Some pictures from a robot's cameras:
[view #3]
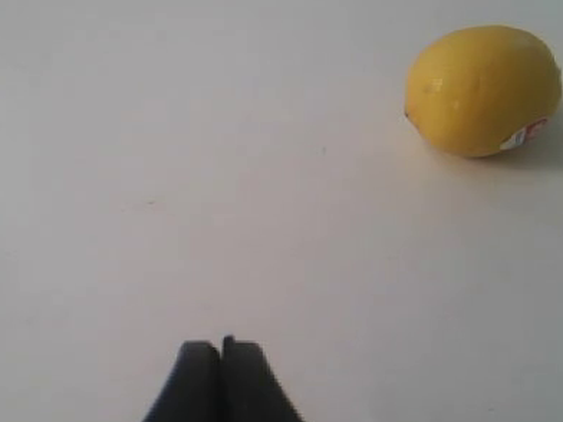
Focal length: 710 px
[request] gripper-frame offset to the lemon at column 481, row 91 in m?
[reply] 0.106 m to the right / 0.015 m up / 0.179 m forward.
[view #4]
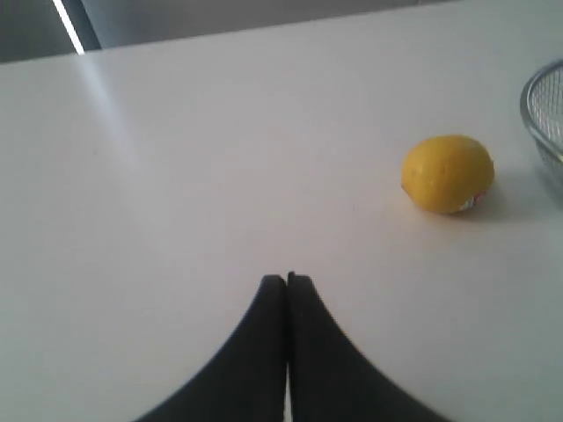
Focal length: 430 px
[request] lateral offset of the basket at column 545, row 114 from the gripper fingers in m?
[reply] 0.209 m to the right.
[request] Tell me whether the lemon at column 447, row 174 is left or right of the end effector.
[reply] Right.
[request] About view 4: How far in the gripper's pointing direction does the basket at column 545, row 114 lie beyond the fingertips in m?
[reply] About 0.248 m.
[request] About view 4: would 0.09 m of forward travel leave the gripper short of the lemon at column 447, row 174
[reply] Yes.
